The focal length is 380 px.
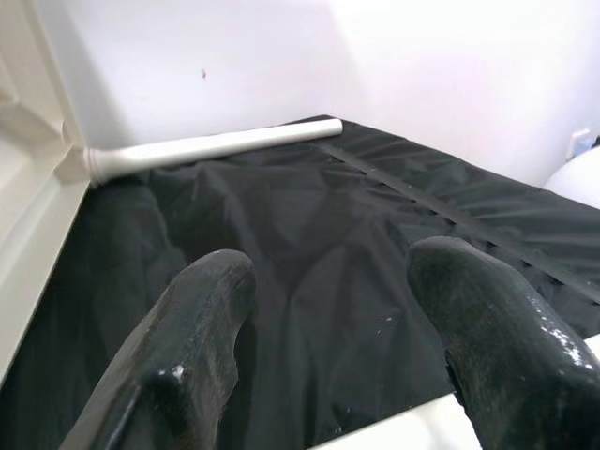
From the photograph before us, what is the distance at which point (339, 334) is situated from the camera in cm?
22.9

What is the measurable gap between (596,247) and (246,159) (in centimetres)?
41.4

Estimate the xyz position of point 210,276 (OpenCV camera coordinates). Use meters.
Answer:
(-0.018, 0.012, 0.078)

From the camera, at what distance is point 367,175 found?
0.460m

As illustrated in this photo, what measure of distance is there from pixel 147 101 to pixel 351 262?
481 mm

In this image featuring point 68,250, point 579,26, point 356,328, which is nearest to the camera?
point 356,328

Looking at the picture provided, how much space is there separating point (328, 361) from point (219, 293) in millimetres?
157

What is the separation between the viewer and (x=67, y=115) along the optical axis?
0.440 m

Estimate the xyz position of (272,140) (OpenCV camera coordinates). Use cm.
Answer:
(-4.3, -12.2, 59.2)

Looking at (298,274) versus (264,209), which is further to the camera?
(264,209)

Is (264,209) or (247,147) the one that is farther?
(247,147)

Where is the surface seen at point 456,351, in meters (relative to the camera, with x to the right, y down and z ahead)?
(0.032, 0.027, 0.077)

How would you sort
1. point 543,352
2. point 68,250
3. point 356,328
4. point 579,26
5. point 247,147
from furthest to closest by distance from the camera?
point 579,26, point 247,147, point 68,250, point 356,328, point 543,352

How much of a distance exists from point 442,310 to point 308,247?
0.234 metres

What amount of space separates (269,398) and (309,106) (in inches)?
23.91

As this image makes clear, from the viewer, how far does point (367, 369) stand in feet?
0.680

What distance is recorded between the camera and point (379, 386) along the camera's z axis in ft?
0.649

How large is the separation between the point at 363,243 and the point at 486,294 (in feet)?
0.811

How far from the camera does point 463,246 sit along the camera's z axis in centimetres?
8.5

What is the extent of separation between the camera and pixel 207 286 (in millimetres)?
74

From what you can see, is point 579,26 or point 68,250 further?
point 579,26

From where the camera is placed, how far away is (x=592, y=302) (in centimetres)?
25.0

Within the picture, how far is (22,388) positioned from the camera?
0.210m
